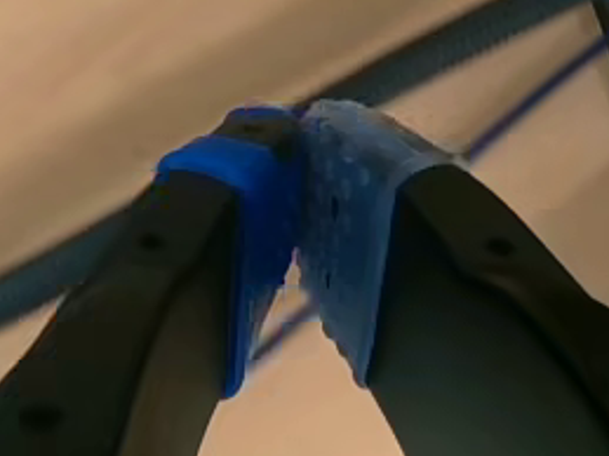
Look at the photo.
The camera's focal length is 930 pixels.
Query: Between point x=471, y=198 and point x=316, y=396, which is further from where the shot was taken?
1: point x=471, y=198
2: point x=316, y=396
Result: 2
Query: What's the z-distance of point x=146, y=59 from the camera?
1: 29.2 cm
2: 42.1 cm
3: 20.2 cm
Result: 1
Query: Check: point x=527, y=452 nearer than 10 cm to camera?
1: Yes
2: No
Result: 1
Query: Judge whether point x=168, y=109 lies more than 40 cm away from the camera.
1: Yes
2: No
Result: 2
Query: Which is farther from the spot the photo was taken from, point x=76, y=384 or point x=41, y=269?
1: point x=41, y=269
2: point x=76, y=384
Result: 1
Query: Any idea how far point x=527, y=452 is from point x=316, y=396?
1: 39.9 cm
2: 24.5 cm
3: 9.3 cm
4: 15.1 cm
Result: 2
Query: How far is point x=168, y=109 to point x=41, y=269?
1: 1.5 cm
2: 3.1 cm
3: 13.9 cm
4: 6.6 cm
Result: 4
